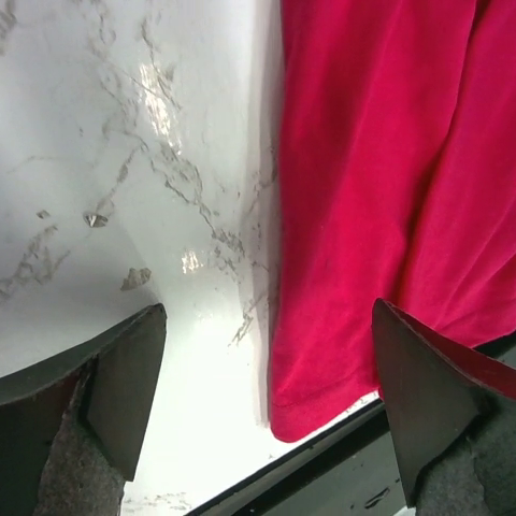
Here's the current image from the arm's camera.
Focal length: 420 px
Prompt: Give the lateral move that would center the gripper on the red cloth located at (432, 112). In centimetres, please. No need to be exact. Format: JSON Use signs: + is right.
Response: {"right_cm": 7}

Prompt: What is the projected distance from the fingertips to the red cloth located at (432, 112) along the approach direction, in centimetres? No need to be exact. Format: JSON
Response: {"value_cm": 7}

